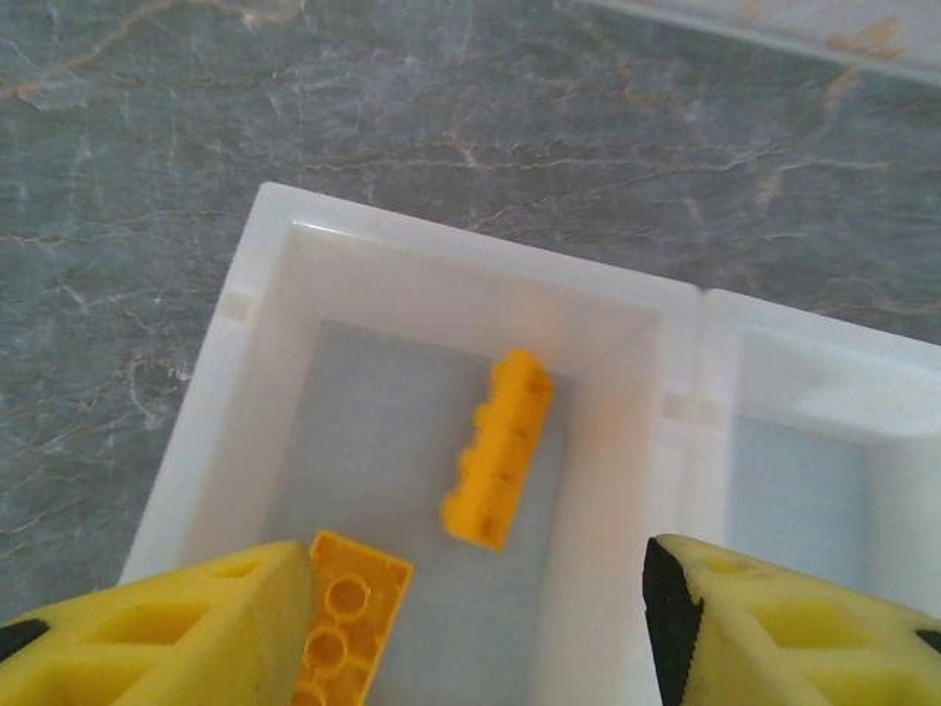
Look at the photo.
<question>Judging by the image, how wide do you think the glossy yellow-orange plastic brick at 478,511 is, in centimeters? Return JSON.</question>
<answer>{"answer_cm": 2.0}</answer>
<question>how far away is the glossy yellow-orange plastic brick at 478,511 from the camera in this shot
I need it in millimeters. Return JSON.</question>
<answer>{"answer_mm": 180}</answer>
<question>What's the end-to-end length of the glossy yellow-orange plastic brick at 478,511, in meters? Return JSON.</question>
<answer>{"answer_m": 0.064}</answer>
